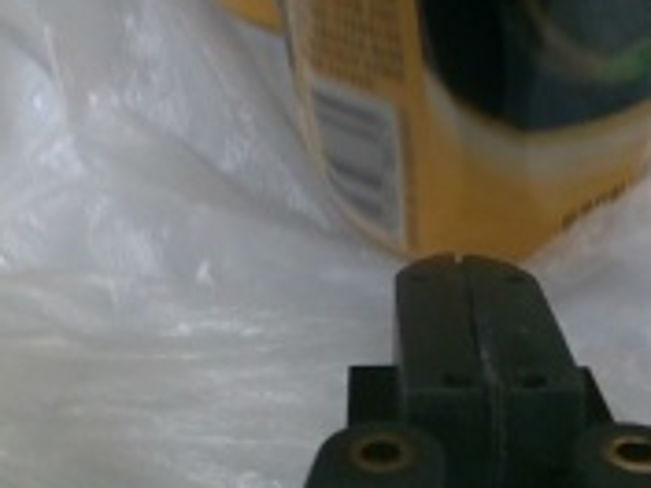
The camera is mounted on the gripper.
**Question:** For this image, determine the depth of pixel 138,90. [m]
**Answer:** 0.148 metres.

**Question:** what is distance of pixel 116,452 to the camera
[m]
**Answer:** 0.107 metres.

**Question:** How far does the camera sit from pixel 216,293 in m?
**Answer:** 0.121 metres.

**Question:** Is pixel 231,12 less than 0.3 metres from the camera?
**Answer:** Yes.

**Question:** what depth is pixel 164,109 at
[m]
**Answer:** 0.144 metres.

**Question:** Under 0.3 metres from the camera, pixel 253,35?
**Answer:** Yes.

